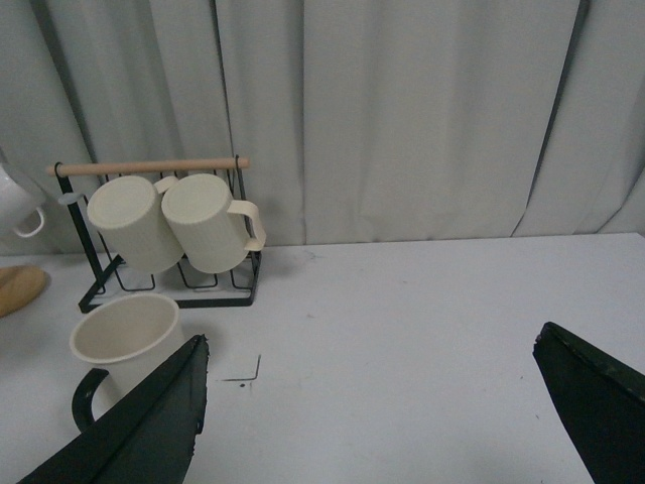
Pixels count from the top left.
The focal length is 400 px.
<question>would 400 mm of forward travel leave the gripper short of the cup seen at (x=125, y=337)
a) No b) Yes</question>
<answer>a</answer>
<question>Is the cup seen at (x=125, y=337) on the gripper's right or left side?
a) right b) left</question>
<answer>b</answer>
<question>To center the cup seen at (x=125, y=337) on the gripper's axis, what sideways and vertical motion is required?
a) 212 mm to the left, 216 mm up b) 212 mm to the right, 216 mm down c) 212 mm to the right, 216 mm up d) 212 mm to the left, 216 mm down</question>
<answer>d</answer>
